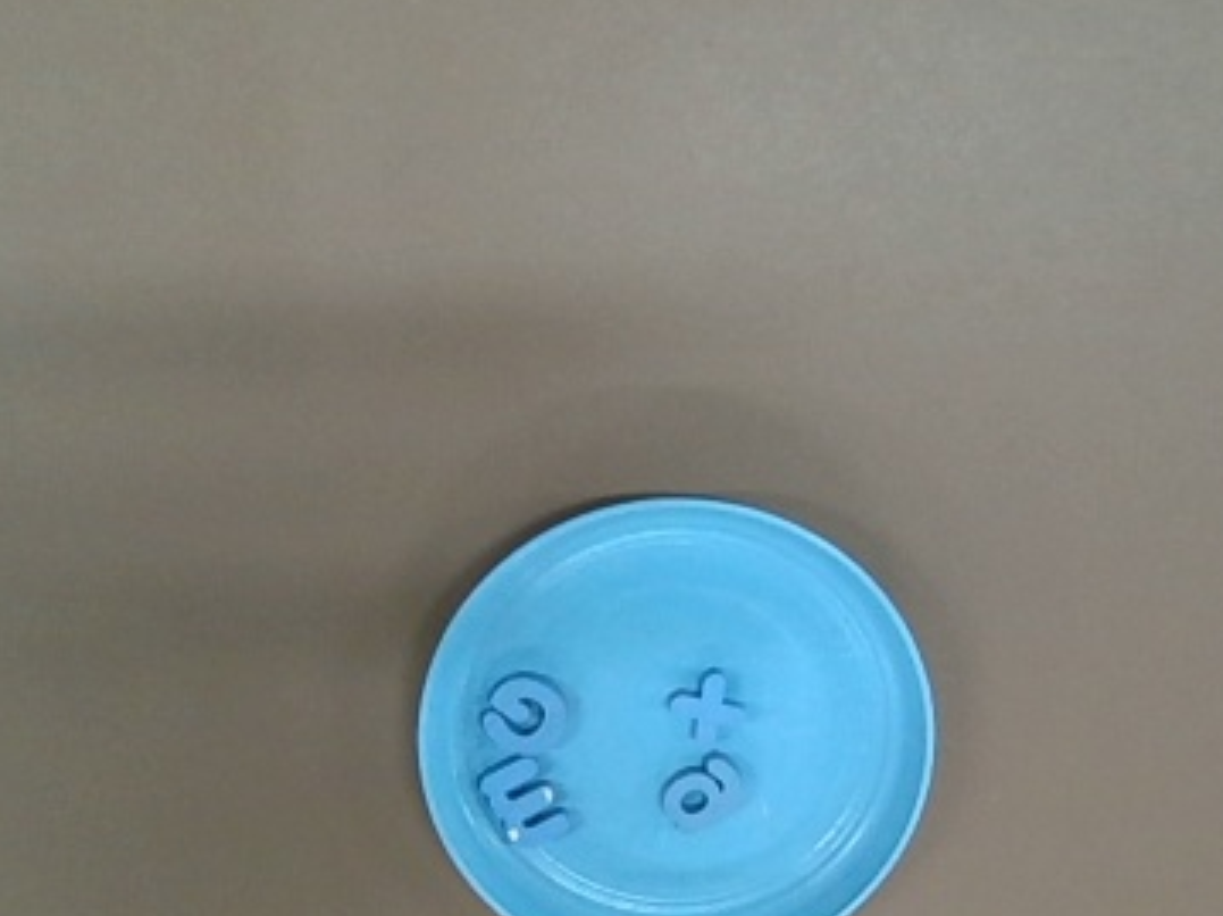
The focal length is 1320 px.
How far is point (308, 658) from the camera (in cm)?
51.3
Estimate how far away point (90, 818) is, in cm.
52.6
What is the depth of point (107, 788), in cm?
52.3
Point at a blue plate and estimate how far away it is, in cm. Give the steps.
Pixel: (679, 703)
Opposite edges: (501, 913), (853, 561)
Apparent span = √((853 - 501)² + (913 - 561)²) = 498 px
Real span ≈ 19.7 cm
Depth = focal length × real span / apparent span = 1320 × 19.7 / 498 = 52.2 cm
